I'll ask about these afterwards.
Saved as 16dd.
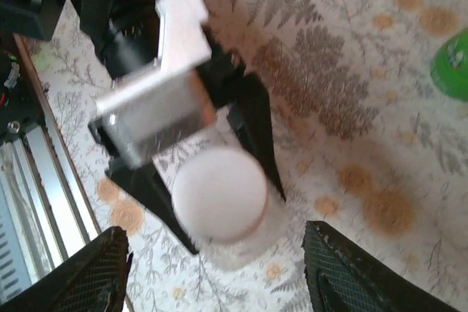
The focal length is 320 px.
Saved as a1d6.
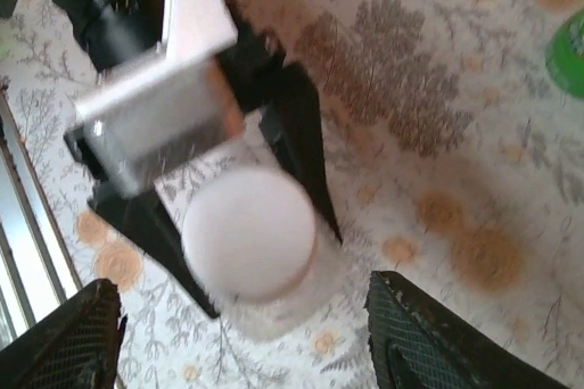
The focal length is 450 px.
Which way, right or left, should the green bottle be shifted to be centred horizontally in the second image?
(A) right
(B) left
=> (B)
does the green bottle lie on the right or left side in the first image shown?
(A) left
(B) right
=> (B)
